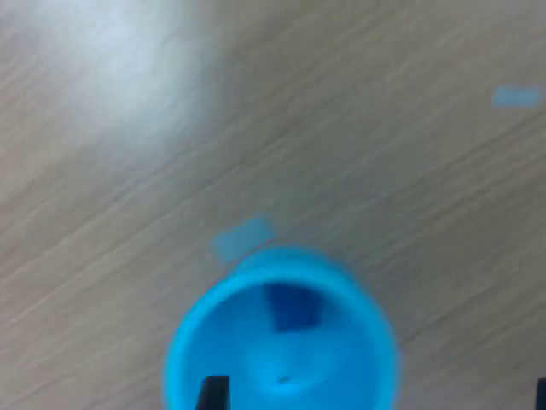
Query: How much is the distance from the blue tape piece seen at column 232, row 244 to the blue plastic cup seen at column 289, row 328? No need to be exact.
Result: 6 cm
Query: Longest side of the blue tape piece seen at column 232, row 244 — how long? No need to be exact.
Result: 3 cm
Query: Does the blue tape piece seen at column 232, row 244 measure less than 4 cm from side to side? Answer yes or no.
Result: Yes
